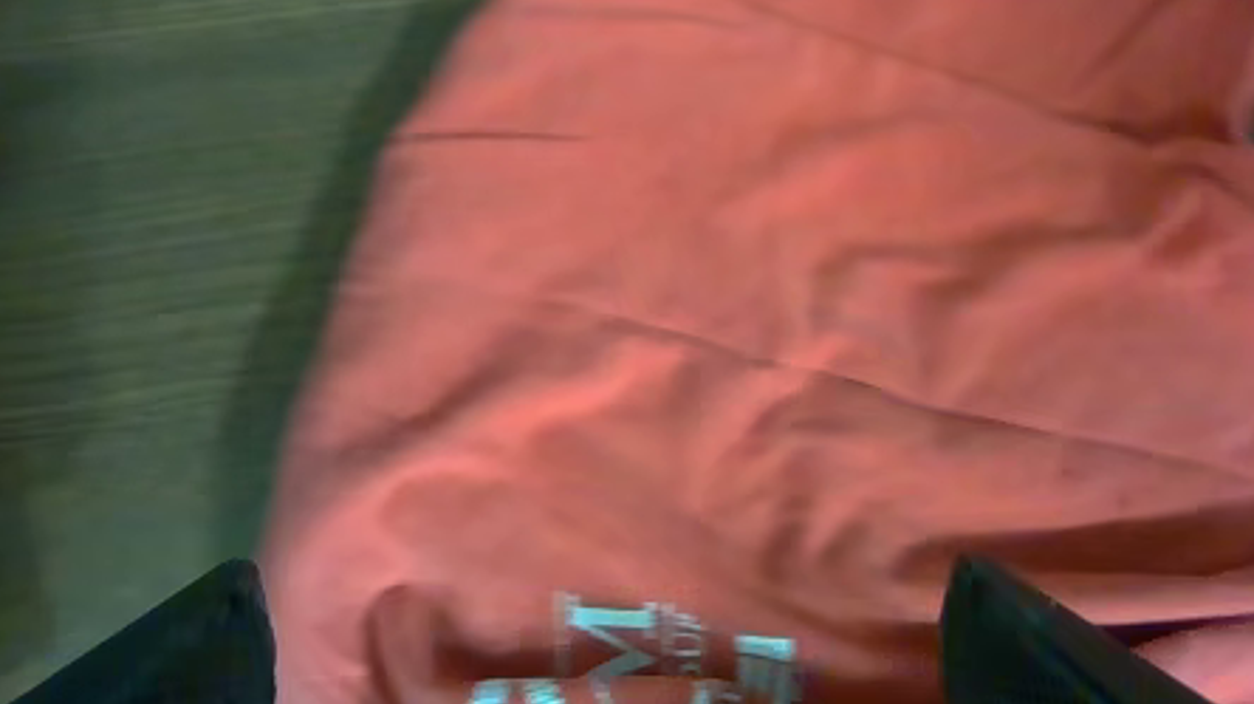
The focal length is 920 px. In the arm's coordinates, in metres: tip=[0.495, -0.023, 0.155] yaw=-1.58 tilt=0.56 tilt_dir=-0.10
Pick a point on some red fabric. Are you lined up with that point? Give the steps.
Red fabric: pixel (851, 289)
Going straight down, the gripper lands at: (574, 462)
Offset right in the image ≈ 0.080 m
Offset up in the image ≈ 0.049 m
Image right, in the arm's axes = (cos(yaw), sin(yaw)) = (cos(-1.58), sin(-1.58)) = (-0.009, -1.000)
Image up, in the arm's axes = (-sin(yaw), cos(yaw)) = (1.000, -0.009)
Move = offset right × image right + offset up × image up = 0.080 × (-0.009, -1.000) + 0.049 × (1.000, -0.009) = (0.048, -0.080) m
Goal = tip + move = (0.495, -0.023) + (0.048, -0.080) = (0.543, -0.103) m
Distance to move = √(0.048² + (-0.080)²) = 0.093 m
Lined up (within 0.02 m)? 0.093 ≥ 0.02, so no
